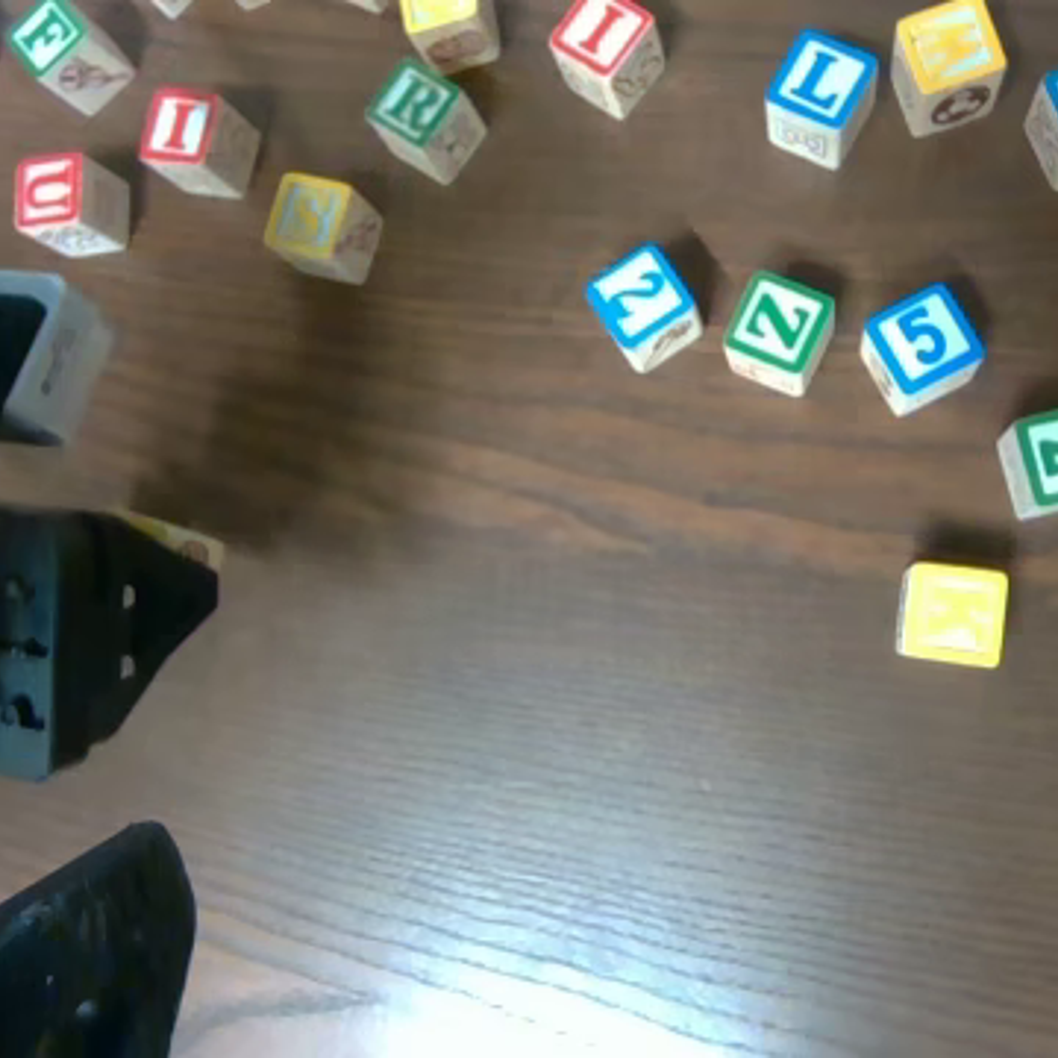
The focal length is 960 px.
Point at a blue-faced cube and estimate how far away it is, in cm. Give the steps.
Pixel: (818, 101)
Edges: (776, 79), (865, 117)
Apparent size = sqrt((865 - 776)**2 + (117 - 79)**2) = 97 px
Actual size ~ 3.4 cm
Depth = focal length * actual size / apparent size = 960 * 3.4 / 97 = 33.6 cm
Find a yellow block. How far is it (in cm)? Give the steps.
Pixel: (950, 592)
Edges: (903, 608), (1003, 621)
Apparent size = sqrt((1003 - 903)**2 + (621 - 608)**2) = 101 px
Actual size ~ 3.1 cm
Depth = focal length * actual size / apparent size = 960 * 3.1 / 101 = 29.5 cm
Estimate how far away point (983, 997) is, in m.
0.317
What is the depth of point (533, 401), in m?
0.371
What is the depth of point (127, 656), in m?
0.278
